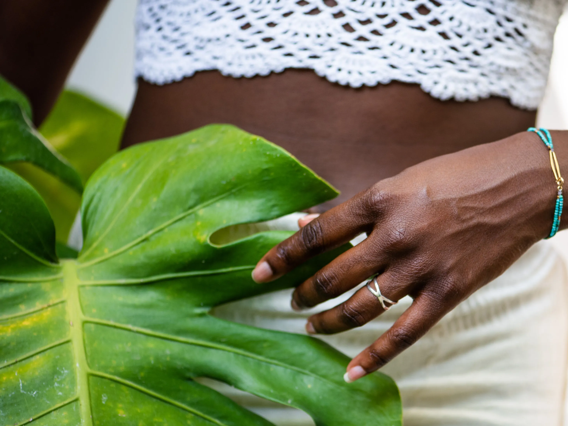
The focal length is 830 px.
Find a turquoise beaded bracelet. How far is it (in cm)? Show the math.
Pixel: (556, 174)
Edges: (545, 128), (557, 232)
Apparent size = √((557 − 545)² + (232 − 128)²) = 105 px
Actual size ≈ 6.0 cm
Depth = focal length × actual size ÷ apparent size = 830 × 6.0 ÷ 105 = 47.4 cm
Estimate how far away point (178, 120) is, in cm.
55.5
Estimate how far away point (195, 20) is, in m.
0.543
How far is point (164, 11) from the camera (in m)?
0.558
